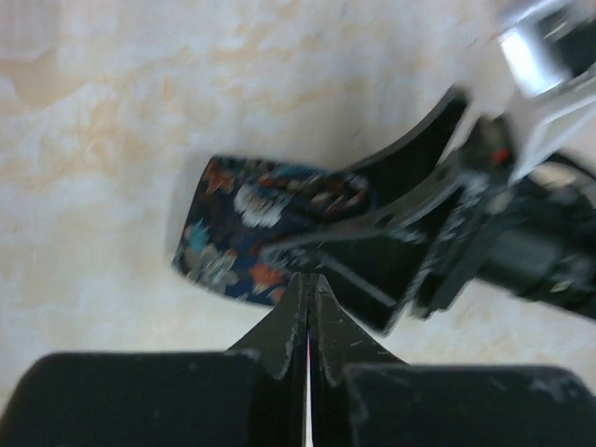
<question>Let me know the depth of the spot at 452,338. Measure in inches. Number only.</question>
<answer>12.9</answer>
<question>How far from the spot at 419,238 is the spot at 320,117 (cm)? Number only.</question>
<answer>13.0</answer>
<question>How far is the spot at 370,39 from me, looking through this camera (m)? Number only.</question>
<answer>0.276</answer>
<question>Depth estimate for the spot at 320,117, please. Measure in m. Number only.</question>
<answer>0.270</answer>
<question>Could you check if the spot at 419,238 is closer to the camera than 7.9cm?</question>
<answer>No</answer>
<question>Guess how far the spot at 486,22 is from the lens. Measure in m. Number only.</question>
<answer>0.306</answer>
